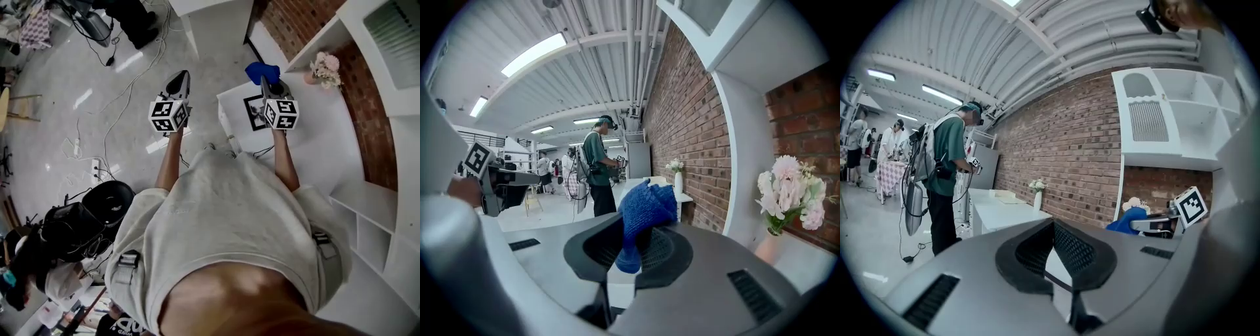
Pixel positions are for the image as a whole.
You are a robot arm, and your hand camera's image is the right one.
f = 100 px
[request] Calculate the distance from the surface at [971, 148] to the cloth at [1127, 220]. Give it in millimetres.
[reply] 2235 mm
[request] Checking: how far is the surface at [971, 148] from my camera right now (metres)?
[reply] 1.548 m
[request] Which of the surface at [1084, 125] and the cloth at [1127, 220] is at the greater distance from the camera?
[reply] the surface at [1084, 125]
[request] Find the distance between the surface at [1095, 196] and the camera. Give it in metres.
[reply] 0.748 m
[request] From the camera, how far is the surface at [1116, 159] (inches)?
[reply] 27.5 in
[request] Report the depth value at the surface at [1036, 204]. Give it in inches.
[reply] 38.9 in
